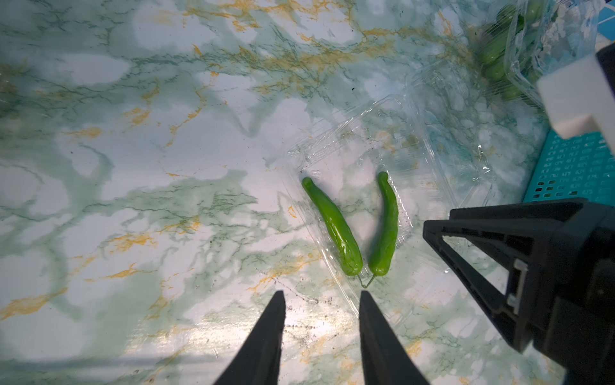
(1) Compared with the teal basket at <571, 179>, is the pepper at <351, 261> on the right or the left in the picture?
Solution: left
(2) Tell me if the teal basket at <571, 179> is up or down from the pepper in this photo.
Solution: up
